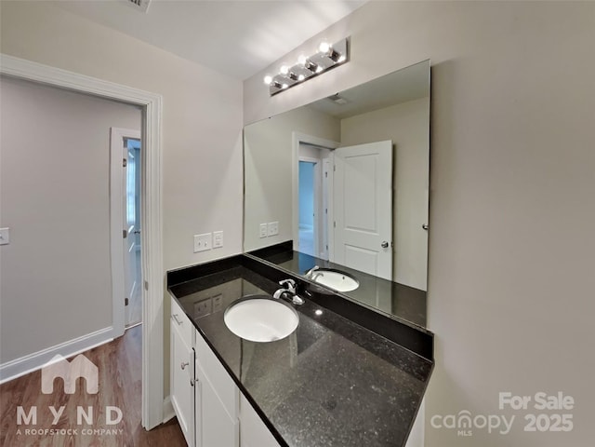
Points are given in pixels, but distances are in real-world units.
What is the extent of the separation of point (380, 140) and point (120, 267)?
8.89 feet

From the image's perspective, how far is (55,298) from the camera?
209cm

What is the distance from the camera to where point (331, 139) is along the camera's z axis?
1.32 m

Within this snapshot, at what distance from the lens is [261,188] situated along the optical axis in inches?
71.6

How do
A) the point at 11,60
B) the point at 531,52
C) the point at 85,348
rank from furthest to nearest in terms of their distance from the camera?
the point at 85,348
the point at 11,60
the point at 531,52

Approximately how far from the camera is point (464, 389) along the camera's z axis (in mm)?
813

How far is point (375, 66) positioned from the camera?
1019mm

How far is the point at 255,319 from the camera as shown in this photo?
137 cm

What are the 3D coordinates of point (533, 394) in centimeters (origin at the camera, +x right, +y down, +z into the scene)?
(70, 50, 69)

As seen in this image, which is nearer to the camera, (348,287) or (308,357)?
(308,357)

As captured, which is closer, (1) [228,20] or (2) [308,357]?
(2) [308,357]

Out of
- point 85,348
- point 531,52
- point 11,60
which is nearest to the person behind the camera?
point 531,52

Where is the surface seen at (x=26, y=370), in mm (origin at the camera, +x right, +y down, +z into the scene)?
(-2240, 1211, 1938)

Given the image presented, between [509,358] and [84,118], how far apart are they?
3256mm

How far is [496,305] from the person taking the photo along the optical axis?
29.6 inches

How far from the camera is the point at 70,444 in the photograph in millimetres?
1380

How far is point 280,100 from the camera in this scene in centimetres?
152

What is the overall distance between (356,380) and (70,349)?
2765 millimetres

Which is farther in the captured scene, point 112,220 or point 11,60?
point 112,220

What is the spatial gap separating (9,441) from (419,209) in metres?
2.61

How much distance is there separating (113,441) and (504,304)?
2.16 metres

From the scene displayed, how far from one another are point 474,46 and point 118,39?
168 centimetres

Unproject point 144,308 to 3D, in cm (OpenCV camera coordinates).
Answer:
(-99, 55, 152)
